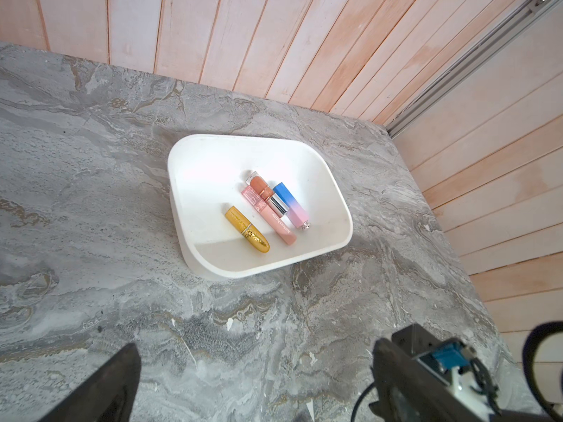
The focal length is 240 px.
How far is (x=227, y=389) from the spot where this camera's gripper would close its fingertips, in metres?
0.187

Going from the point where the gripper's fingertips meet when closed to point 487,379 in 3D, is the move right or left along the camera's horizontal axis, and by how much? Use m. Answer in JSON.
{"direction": "right", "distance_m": 0.155}

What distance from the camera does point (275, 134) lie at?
1.498ft

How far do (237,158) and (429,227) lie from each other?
51.4 cm

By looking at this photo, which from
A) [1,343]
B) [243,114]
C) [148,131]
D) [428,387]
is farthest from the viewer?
[243,114]

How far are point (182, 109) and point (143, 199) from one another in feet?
0.543

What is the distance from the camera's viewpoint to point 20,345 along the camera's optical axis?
0.540ft

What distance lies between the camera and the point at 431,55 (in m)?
0.600

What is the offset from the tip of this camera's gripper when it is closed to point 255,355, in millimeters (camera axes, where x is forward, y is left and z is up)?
(167, 20, -100)

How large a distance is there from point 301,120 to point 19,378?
1.756 ft

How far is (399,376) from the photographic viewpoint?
0.264 feet

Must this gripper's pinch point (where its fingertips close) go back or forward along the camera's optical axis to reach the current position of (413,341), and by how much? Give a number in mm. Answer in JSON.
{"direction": "forward", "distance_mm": 93}

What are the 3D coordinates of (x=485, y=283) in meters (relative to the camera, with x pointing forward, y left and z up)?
(0.664, -0.518, -0.176)

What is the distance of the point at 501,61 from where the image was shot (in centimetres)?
60.9

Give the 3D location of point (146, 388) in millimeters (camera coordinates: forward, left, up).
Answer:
(197, 121, -149)

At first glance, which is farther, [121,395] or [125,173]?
[125,173]

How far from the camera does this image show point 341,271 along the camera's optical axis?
39.1cm

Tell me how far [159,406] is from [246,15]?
1.571 ft

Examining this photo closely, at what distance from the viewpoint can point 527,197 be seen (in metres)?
0.600

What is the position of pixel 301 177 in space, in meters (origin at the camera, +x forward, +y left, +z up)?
(0.405, -0.030, 0.052)

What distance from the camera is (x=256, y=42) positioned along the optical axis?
1.330 feet

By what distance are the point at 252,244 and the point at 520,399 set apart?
59.9cm

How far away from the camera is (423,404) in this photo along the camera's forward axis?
0.229 ft

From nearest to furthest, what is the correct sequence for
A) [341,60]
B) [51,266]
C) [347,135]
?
[51,266], [341,60], [347,135]

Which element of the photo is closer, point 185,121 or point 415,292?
point 185,121

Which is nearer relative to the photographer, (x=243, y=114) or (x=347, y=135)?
(x=243, y=114)

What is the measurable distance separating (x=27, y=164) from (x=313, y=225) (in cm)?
36.3
